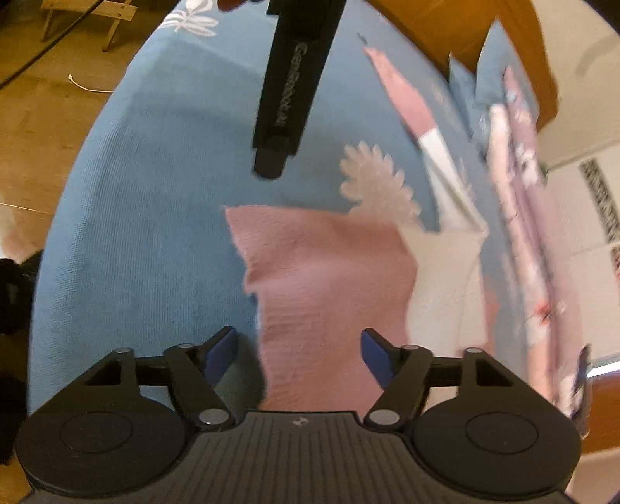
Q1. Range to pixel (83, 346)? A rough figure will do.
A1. 11 centimeters

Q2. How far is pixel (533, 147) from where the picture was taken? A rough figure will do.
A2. 70 centimeters

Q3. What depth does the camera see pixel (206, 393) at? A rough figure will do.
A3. 7 centimeters

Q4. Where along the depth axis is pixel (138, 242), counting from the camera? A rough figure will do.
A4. 14 centimeters

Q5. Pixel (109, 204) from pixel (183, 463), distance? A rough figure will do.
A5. 14 centimeters

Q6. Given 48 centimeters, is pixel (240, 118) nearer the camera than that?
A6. yes

